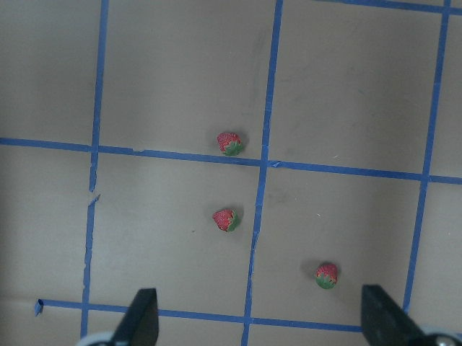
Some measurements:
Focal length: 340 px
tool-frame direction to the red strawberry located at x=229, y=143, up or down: up
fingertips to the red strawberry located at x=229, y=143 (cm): 30.7
